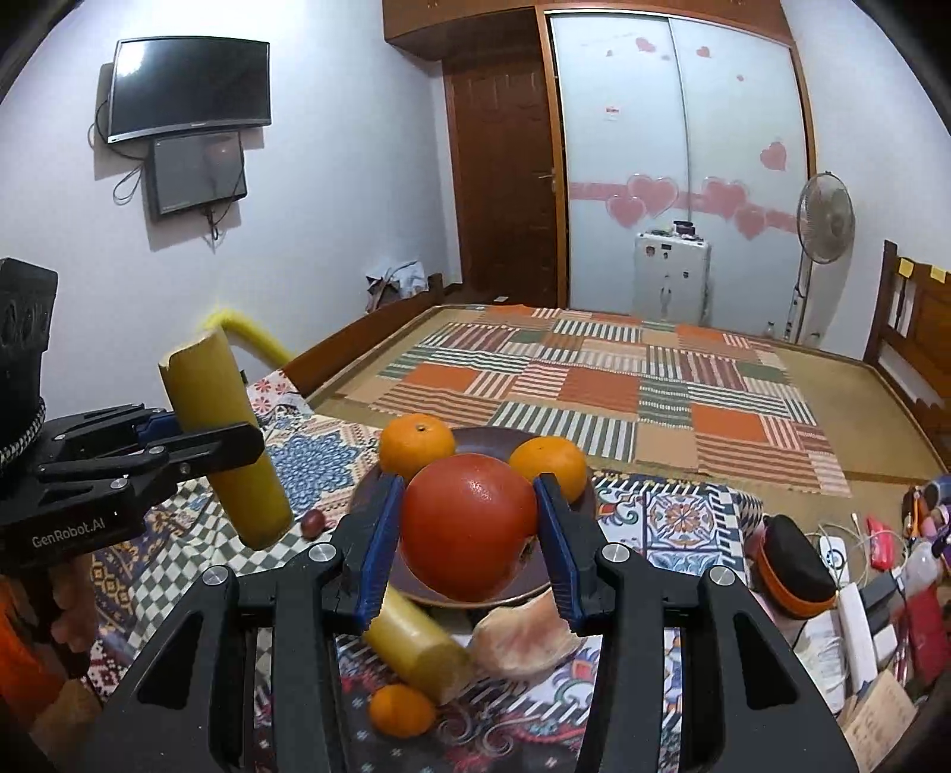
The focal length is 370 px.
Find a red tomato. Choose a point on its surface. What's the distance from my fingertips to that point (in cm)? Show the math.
Where the fingertips would meet: at (467, 496), depth ≈ 12.9 cm
Red tomato: at (470, 524), depth ≈ 9.9 cm
Ahead = object depth − fingertip depth = 9.9 − 12.9 = -3.0 cm
Right of the fingertips ≈ 0.1 cm
Down from the fingertips ≈ 0.0 cm
Straight-line distance = √(ahead² + right² + down²) = √((-3.0)² + 0.1² + 0.0²) = 3.0 cm
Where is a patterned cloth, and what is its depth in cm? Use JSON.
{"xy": [684, 518], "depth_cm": 25.6}
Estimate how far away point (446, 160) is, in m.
2.448
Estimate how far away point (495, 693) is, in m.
0.159
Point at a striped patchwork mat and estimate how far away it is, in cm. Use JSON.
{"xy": [595, 381], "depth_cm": 83.6}
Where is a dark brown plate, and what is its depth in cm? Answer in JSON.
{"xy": [476, 440], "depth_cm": 35.3}
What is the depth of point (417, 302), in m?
1.339
